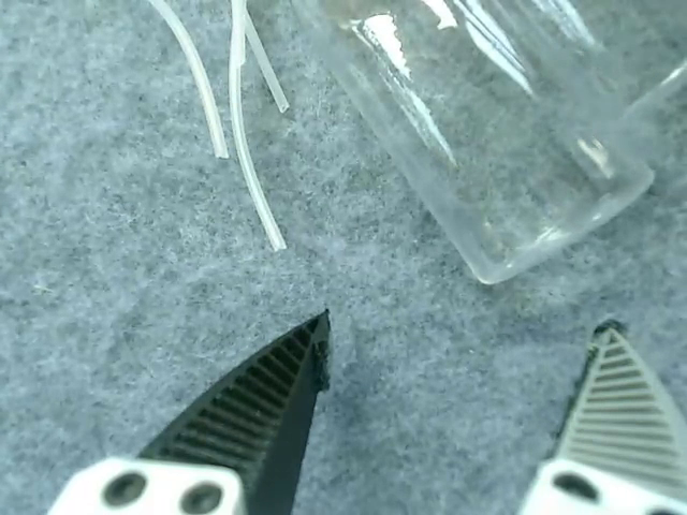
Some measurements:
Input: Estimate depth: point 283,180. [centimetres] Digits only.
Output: 14
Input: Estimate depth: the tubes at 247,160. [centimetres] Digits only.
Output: 14
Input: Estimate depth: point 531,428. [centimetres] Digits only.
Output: 13
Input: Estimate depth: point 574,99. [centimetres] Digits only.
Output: 13
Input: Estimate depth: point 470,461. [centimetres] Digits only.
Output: 13
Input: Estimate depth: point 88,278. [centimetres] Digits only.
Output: 14
